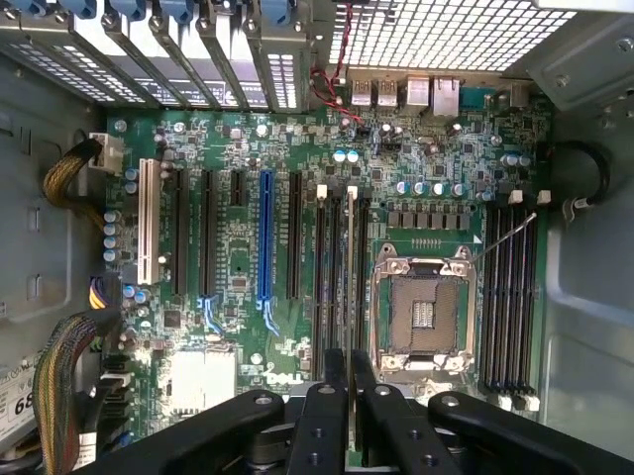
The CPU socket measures eight centimetres across.
